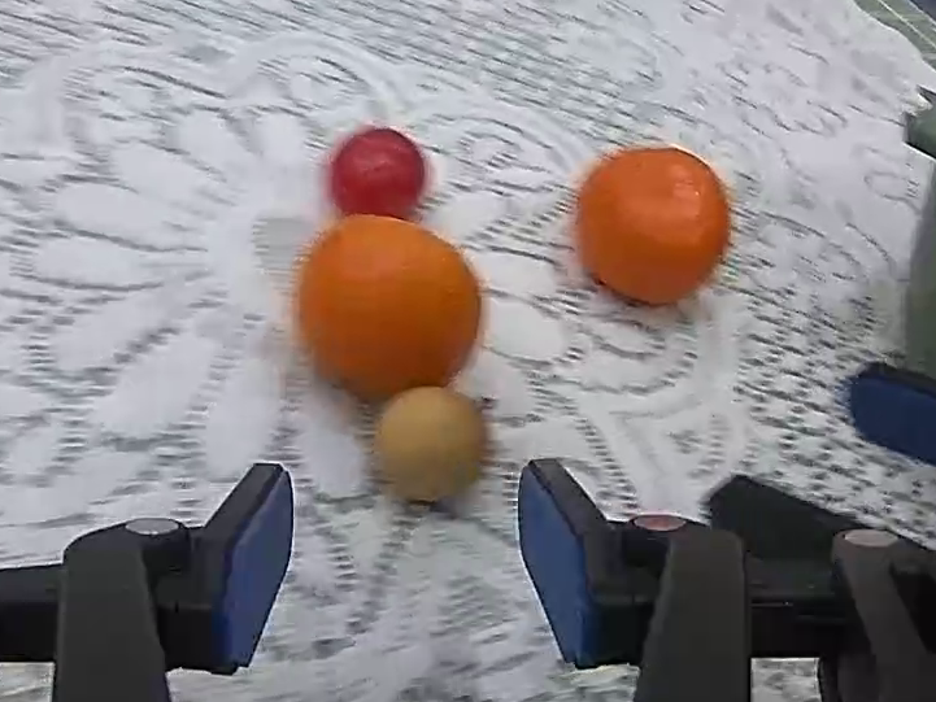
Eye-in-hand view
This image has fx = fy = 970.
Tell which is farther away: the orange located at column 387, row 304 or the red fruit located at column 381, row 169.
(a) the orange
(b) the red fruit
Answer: (b)
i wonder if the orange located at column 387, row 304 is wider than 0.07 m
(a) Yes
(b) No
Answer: (b)
